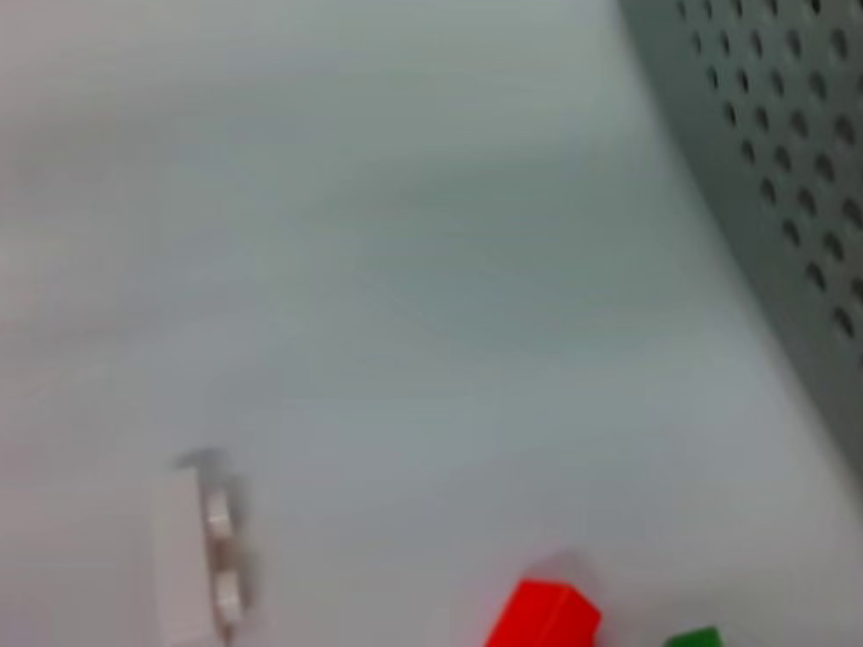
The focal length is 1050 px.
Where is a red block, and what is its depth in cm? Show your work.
Location: (544, 612)
Opposite edges: (502, 613), (598, 613)
Size in the image = 598 − 502 = 96 px
Actual size ≈ 1.8 cm
Depth = focal length × actual size / size in the image = 1050 × 1.8 / 96 = 19.7 cm
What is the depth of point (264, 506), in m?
0.21
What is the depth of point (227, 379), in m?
0.23
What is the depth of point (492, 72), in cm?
28.1
